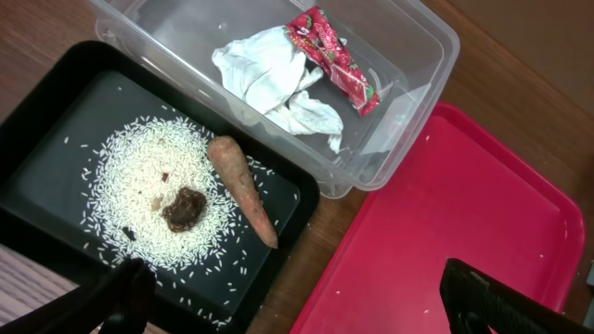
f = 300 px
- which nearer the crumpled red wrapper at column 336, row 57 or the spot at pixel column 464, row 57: the crumpled red wrapper at column 336, row 57
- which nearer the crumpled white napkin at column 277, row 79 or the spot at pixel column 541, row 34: the crumpled white napkin at column 277, row 79
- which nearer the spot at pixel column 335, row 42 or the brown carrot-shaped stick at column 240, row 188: the brown carrot-shaped stick at column 240, row 188
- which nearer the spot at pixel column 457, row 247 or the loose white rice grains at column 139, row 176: the loose white rice grains at column 139, row 176
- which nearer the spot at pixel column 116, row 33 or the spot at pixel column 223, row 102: the spot at pixel column 223, row 102
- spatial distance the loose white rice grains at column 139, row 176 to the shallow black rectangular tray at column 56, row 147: 8.0cm
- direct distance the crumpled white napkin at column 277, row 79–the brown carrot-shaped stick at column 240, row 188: 12.5cm
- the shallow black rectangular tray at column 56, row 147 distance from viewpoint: 28.6cm
